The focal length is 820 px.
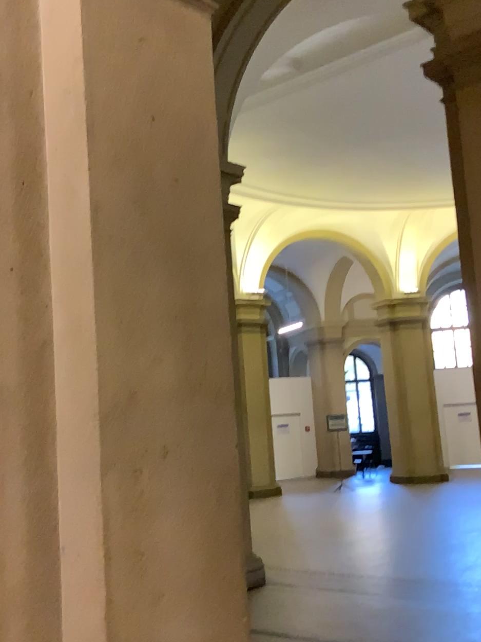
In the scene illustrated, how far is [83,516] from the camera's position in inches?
84.7

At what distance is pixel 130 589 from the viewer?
2079 millimetres

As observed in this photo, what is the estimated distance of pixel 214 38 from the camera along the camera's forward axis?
8.70 feet

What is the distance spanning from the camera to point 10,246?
7.09 feet

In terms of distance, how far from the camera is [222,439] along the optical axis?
2.39 m

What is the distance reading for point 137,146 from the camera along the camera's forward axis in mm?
2298

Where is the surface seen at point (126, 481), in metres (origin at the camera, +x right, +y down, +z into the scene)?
(-0.30, 0.42, 2.12)

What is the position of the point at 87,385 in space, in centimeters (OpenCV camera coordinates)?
(-41, 17, 217)

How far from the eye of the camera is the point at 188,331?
7.74ft

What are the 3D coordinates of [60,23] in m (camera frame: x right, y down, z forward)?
(-0.50, -0.83, 2.26)

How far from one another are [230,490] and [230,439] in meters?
0.14

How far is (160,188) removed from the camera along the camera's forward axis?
2357 millimetres

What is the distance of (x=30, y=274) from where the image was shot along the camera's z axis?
2.16 meters
